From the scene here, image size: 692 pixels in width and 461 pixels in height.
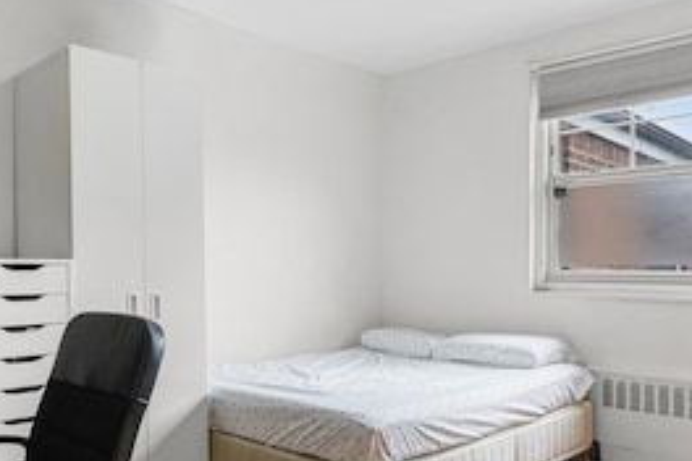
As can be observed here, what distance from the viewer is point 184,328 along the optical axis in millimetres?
2847

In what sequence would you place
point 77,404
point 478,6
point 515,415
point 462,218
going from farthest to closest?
point 462,218
point 478,6
point 515,415
point 77,404

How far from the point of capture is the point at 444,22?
13.0ft

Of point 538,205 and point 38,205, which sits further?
point 538,205

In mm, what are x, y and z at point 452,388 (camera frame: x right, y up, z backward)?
(450, -726, -3134)

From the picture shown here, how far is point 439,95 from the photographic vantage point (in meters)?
4.65

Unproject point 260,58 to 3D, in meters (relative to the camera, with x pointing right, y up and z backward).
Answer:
(-0.54, 1.00, -4.03)

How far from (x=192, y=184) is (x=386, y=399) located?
1.24 m

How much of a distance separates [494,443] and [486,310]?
4.75 ft

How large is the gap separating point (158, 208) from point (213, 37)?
1.36 metres

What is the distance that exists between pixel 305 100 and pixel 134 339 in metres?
2.86

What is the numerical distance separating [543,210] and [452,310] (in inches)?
32.5

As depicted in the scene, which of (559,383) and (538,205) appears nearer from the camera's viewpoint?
(559,383)

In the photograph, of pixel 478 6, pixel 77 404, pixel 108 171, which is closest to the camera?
pixel 77 404

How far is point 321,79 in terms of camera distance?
175 inches

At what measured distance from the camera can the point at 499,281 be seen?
4312mm

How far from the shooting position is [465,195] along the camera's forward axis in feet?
14.7

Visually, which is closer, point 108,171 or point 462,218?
point 108,171

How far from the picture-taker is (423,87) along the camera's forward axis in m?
4.74

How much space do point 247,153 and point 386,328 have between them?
4.97 feet

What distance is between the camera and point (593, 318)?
3987mm

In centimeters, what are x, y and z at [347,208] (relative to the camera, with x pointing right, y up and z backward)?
(-3, 13, -461)

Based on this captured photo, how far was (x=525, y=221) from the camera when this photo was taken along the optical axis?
4.22 m
